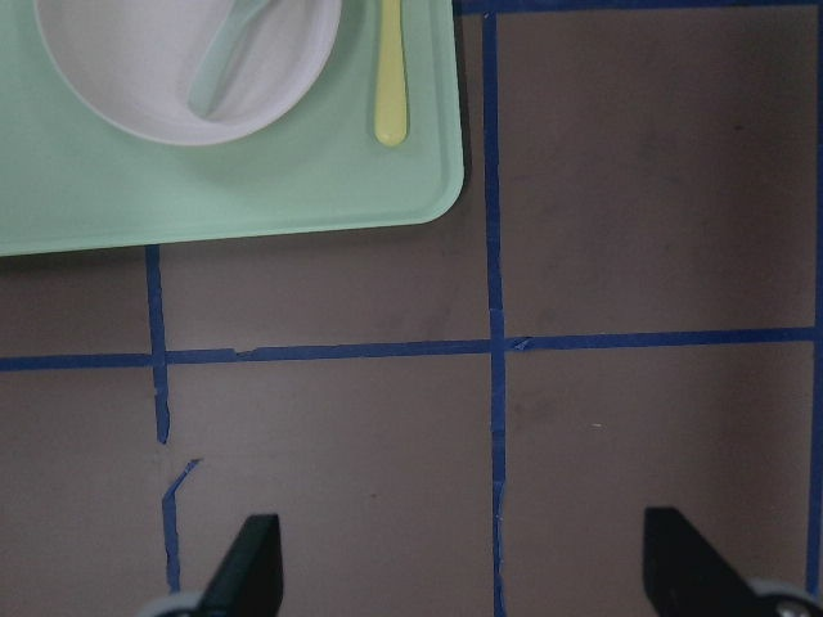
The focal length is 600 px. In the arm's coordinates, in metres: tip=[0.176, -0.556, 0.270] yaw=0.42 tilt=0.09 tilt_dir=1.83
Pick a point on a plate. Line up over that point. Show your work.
Plate: at (126, 54)
Spot straight below the gripper: (428, 386)
Gap right in the picture ≈ -0.201 m
Gap up in the picture ≈ 0.232 m
Picture right, in the arm's axes = (cos(yaw), sin(yaw)) = (cos(0.42), sin(0.42)) = (0.913, 0.408)
Picture up, in the arm's axes = (-sin(yaw), cos(yaw)) = (-0.408, 0.913)
Move = gap right · picture right + gap up · picture up = -0.201 · (0.913, 0.408) + 0.232 · (-0.408, 0.913) = (-0.278, 0.130) m
New position = tip + move = (0.176, -0.556) + (-0.278, 0.130) = (-0.102, -0.426) m
Distance to move = √((-0.278)² + 0.130²) = 0.307 m
Lined up before the move (within 0.02 m)? 0.307 ≥ 0.02, so no
